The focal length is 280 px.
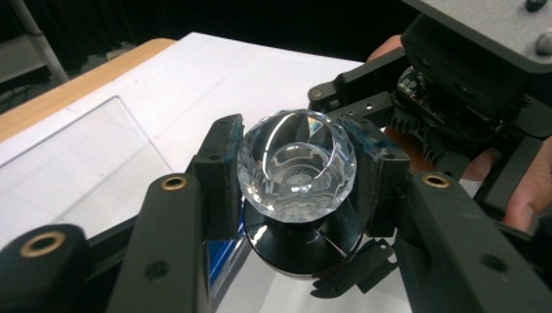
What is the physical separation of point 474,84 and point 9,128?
483 millimetres

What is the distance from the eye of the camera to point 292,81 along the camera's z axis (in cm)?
41.3

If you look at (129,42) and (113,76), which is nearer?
(113,76)

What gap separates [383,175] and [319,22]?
0.724 m

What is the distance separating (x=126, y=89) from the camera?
39.6 cm

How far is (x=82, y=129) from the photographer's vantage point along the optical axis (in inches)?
7.61

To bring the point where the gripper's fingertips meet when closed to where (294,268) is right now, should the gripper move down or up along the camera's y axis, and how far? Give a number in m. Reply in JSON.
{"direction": "down", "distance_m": 0.049}

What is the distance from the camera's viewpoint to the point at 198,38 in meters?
0.528

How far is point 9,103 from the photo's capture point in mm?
1501

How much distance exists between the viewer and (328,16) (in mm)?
691

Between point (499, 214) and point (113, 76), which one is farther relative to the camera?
point (113, 76)

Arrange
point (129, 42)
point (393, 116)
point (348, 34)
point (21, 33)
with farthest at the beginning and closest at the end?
point (129, 42), point (21, 33), point (348, 34), point (393, 116)

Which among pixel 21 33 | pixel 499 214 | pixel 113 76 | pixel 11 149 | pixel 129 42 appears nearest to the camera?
pixel 499 214

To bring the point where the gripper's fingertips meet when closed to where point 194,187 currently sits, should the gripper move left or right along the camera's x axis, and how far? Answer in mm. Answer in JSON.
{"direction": "left", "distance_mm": 27}

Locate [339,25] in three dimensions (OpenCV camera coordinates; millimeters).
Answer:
(153, -320, 687)

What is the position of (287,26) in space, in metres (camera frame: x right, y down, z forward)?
(0.029, -0.357, 0.773)

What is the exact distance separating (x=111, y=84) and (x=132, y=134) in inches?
9.45

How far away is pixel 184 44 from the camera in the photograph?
1.659ft

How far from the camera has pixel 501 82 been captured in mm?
91

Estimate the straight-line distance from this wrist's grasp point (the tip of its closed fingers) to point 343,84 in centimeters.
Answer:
6.5

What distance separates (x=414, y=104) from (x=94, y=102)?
392 mm

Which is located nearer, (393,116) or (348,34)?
(393,116)

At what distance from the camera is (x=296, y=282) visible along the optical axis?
0.203 m

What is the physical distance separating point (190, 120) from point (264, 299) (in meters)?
0.228

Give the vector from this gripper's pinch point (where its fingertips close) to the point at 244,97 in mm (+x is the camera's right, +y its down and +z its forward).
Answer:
(-49, -76, 275)

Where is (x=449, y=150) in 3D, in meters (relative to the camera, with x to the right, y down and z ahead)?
(0.079, -0.003, 0.128)

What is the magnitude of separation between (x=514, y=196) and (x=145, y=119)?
35.3cm
